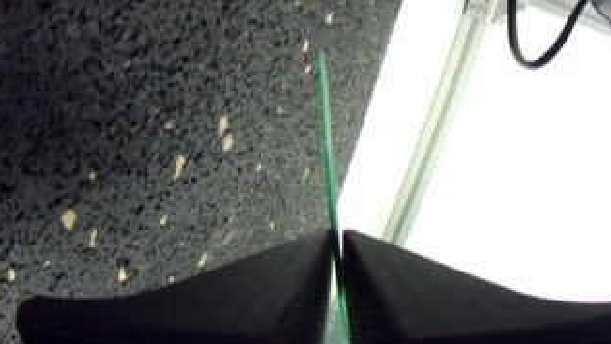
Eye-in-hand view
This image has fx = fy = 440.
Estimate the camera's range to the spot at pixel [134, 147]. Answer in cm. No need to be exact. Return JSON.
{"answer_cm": 10}
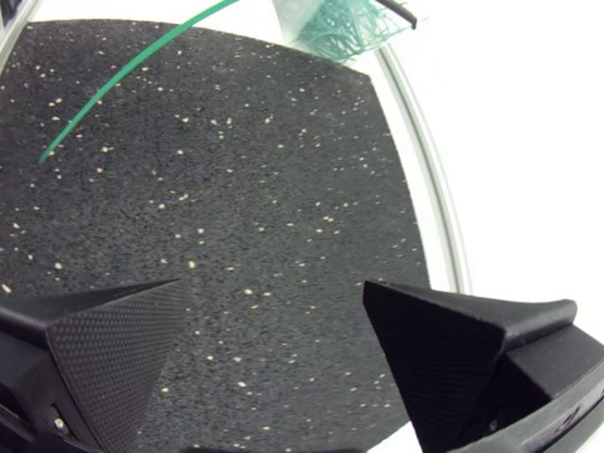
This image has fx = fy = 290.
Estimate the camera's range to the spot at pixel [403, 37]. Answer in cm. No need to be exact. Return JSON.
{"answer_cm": 54}
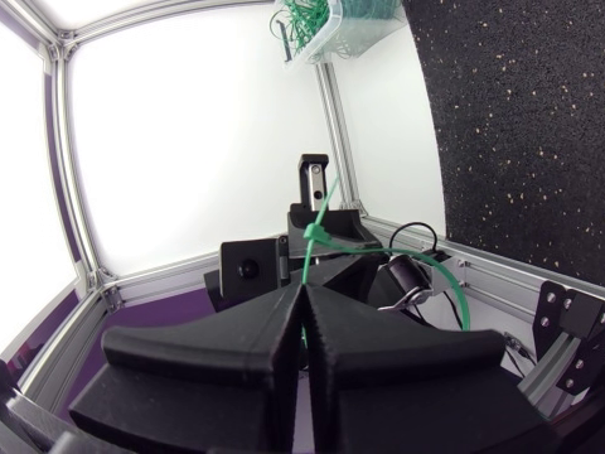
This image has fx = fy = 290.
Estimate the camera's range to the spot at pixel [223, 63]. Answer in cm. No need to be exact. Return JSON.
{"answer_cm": 66}
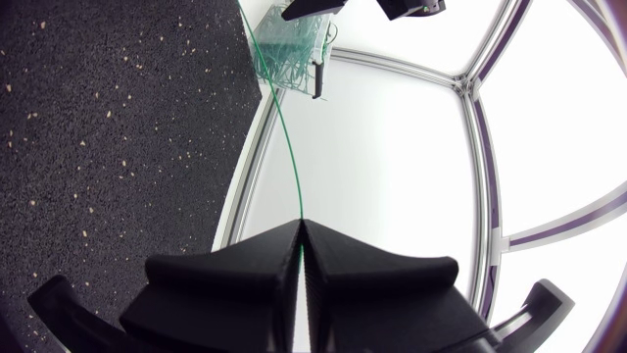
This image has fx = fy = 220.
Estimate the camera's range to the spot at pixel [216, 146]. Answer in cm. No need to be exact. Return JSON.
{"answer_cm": 40}
